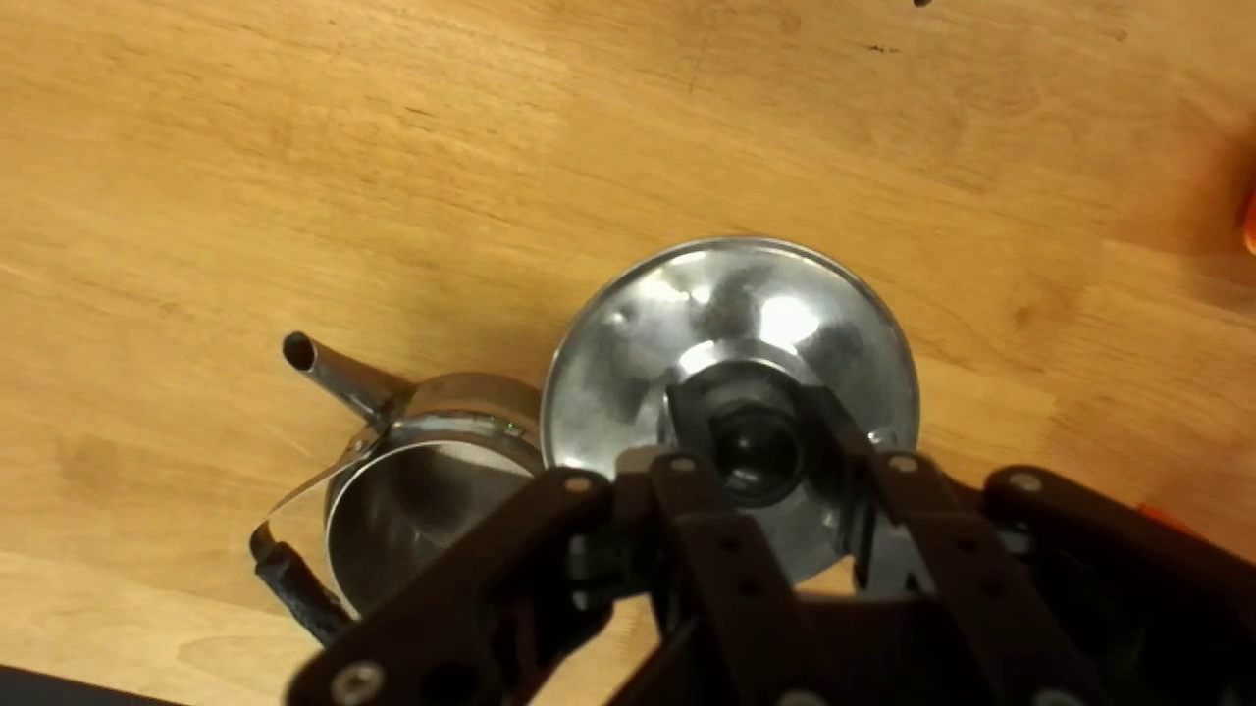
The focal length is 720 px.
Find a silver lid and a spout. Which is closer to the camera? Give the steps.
Silver lid: at (748, 300), depth ≈ 16.9 cm
Spout: at (359, 385), depth ≈ 27.8 cm
Depths: 16.9 < 27.8
Closer: silver lid
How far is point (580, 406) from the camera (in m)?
0.176
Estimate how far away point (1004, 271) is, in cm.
32.7
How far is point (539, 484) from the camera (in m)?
0.118
